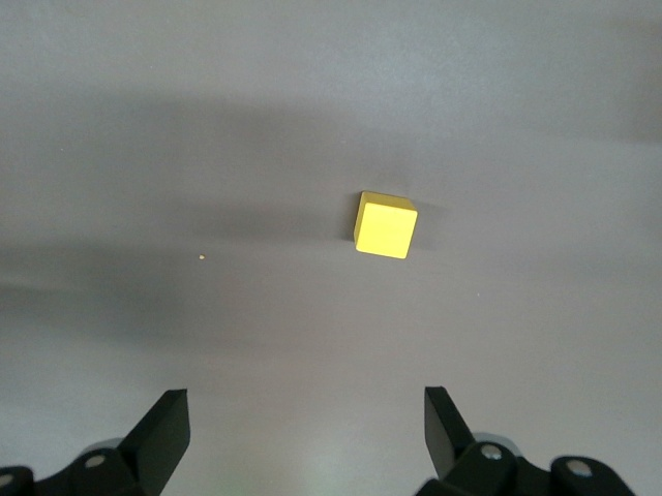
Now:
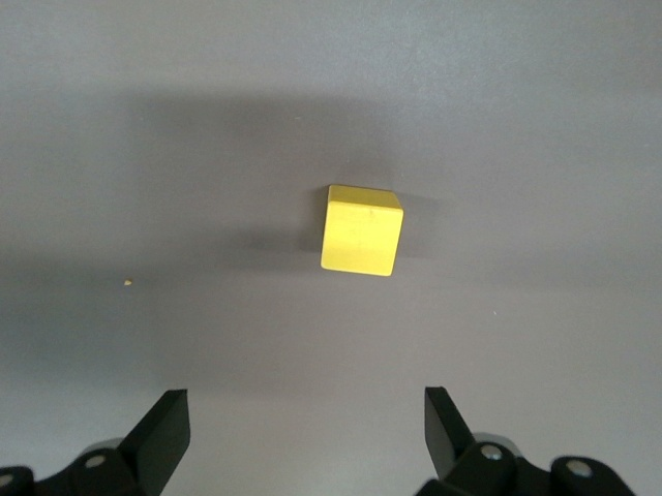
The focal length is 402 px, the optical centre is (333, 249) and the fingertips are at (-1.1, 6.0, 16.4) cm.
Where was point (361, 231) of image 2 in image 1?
[386, 224]
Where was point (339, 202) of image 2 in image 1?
[372, 203]
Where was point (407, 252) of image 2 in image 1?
[416, 243]
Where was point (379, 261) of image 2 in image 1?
[397, 248]
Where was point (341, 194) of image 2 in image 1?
[372, 198]
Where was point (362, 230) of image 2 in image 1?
[387, 224]
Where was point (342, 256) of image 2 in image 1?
[371, 242]
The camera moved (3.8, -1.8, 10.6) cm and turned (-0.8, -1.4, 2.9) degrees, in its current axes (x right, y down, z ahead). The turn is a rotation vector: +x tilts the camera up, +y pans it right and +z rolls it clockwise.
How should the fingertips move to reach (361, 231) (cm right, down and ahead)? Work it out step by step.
Same point in image 1: (386, 224)
Lens distortion: small
With the camera's turn undone = (386, 224) rotated by (0.8, 1.4, -2.9) degrees = (395, 215)
Parallax in x = 395 − 361 = 34 px
Pixels from centre = 395 − 333 = 62 px
Depth = (focal length × move right − pixels from centre × move ahead) / parallax = (402 × 3.8 − 62 × 10.6) / 34 = (1527.6 − 657.2) / 34 = 870.4 / 34 = 25.6 cm
Right of the camera = (x − centre x) × depth / focal length = (361 − 333) × 25.6 / 402 = 1.8 cm
Down from the camera = (y − centre y) × depth / focal length = (231 − 249) × 25.6 / 402 = -1.1 cm
Offset = (right, down, depth) − fingertips = (1.8, -1.1, 25.6) − (-1.1, 6.0, 16.4) = (2.9, -7.1, 9.2) cm
Would closing now pinch that exact spot? no
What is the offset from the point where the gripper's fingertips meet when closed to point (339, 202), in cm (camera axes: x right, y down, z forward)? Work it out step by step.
Same point in image 1: (372, 203)
Lens distortion: small
With the camera's turn undone = (372, 203) rotated by (0.8, 1.4, -2.9) degrees = (379, 195)
Parallax in x = 379 − 339 = 40 px
Pixels from centre = 379 − 333 = 46 px
Depth = (focal length × move right − pixels from centre × move ahead) / parallax = (402 × 3.8 − 46 × 10.6) / 40 = (1527.6 − 487.6) / 40 = 1040 / 40 = 26.0 cm
Right of the camera = (x − centre x) × depth / focal length = (339 − 333) × 26.0 / 402 = 0.4 cm
Down from the camera = (y − centre y) × depth / focal length = (202 − 249) × 26.0 / 402 = -3.0 cm
Offset = (right, down, depth) − fingertips = (0.4, -3.0, 26.0) − (-1.1, 6.0, 16.4) = (1.5, -9.0, 9.6) cm
Would closing now pinch that exact spot? no
